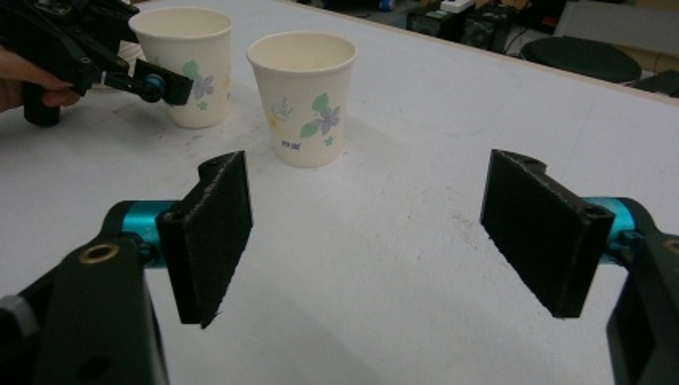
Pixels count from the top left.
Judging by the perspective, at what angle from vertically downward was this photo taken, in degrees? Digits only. 47
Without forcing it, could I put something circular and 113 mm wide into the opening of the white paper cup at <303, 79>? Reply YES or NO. NO
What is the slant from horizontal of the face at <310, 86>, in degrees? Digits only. 82
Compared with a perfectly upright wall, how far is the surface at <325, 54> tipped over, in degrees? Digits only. 16
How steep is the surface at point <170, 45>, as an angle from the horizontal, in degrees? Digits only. 88
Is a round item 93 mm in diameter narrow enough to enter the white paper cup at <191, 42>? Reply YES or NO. NO
